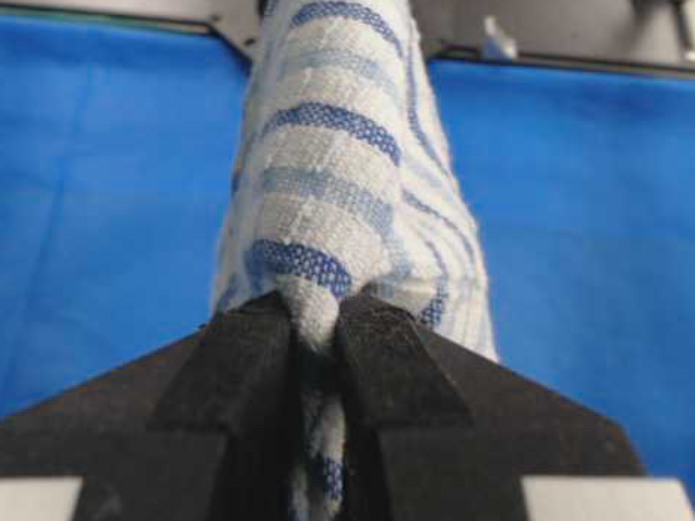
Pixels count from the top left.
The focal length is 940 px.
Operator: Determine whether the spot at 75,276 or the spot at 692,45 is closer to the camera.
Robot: spot at 75,276
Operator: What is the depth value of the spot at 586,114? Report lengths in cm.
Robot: 79.5
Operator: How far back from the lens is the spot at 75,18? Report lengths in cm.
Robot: 78.2
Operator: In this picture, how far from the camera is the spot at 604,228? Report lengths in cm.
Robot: 72.3
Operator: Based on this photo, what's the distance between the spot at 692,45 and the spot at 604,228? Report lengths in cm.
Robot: 25.1
